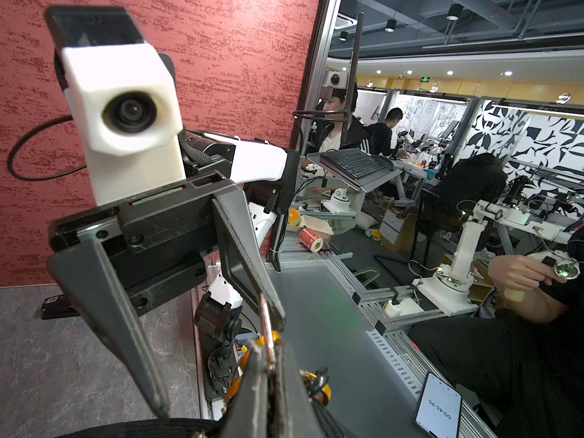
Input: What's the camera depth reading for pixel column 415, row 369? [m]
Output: 0.658 metres
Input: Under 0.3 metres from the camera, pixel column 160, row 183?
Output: yes
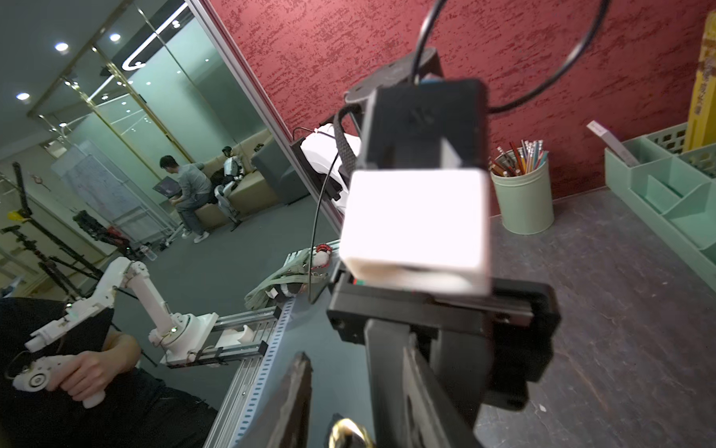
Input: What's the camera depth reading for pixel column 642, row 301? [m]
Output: 0.442 metres
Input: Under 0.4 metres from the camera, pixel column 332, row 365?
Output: no
